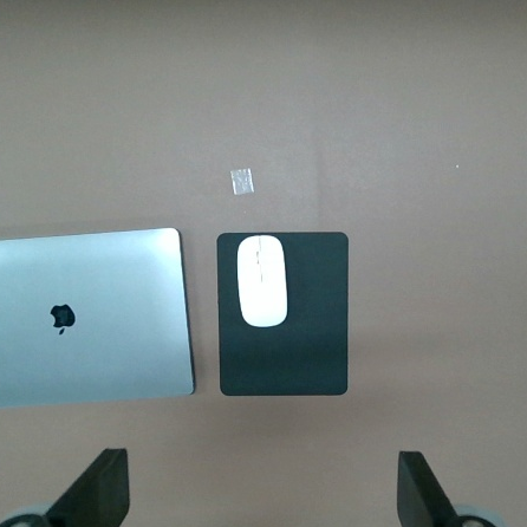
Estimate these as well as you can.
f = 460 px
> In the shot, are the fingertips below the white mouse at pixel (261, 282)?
yes
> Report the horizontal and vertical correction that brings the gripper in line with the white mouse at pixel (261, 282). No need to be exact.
left 3cm and up 3cm
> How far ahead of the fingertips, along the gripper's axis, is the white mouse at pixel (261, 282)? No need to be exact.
roughly 40cm
